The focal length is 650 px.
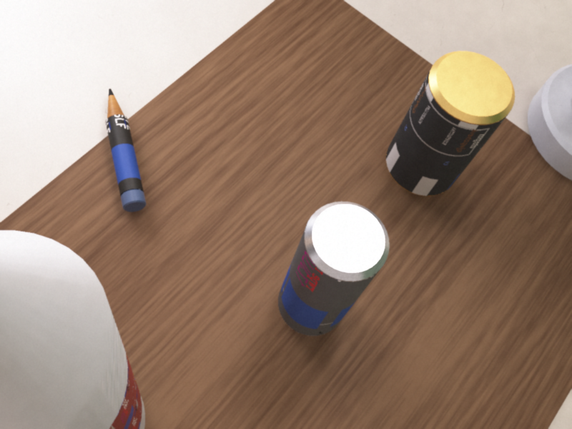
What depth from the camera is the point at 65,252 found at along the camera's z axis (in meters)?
0.25

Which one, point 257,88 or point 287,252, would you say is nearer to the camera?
point 287,252

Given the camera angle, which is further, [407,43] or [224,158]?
[407,43]

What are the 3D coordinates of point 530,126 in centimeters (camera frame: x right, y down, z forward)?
(23.1, -8.3, 60.9)

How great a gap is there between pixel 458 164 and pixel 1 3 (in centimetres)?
43.6

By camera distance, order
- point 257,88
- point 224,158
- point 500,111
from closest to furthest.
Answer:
point 500,111 → point 224,158 → point 257,88

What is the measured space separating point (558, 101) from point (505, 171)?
0.261ft

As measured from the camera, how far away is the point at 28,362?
0.692 ft

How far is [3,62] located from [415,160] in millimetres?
368

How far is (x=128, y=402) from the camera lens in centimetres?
33.3

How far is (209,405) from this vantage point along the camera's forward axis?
467 mm

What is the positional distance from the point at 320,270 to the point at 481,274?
215 millimetres

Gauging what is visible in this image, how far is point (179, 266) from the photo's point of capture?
50.9 cm

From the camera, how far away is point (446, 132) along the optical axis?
0.48m

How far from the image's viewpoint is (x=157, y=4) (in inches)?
24.40

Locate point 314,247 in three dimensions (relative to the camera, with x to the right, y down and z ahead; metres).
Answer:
(0.017, 0.019, 0.385)

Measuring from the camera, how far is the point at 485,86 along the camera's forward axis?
47.3 centimetres
